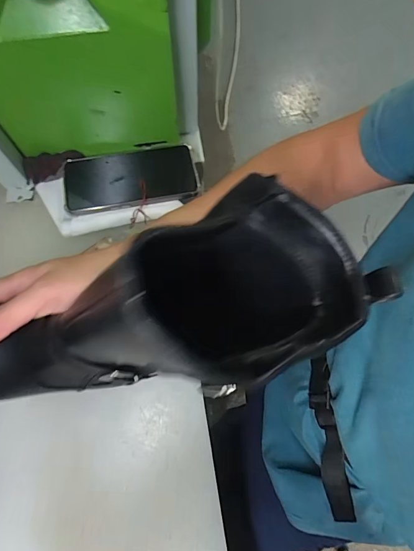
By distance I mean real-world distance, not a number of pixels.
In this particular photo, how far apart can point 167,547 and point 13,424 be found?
0.191 m

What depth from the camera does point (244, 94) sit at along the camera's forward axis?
4.734 feet

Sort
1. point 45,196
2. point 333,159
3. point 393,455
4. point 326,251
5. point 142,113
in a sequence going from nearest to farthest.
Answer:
point 326,251 < point 393,455 < point 333,159 < point 142,113 < point 45,196

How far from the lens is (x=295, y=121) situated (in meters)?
1.514

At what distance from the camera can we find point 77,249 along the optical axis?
16.55 inches

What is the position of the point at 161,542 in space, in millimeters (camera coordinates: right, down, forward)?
(-43, 250, 332)

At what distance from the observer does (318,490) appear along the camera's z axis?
15.60 inches

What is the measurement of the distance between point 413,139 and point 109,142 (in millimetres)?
325

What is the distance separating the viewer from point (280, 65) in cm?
153.9

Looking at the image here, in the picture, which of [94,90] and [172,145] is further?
[172,145]

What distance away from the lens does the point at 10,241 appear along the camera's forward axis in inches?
15.98

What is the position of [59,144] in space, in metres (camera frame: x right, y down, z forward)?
(-0.178, -0.158, 0.412)

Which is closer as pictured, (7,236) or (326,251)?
(326,251)

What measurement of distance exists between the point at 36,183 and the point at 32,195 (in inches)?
0.67

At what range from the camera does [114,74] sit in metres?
0.337

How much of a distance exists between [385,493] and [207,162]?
136.4cm

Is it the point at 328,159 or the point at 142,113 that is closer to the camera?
the point at 328,159

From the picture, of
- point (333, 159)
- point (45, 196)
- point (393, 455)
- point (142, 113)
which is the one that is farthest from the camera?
point (45, 196)

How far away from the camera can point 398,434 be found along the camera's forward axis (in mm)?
259

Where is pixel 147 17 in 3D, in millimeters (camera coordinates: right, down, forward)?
(-50, -216, 286)

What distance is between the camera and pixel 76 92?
349mm

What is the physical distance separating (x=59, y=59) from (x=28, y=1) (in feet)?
0.148

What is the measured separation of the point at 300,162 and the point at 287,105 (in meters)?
1.348
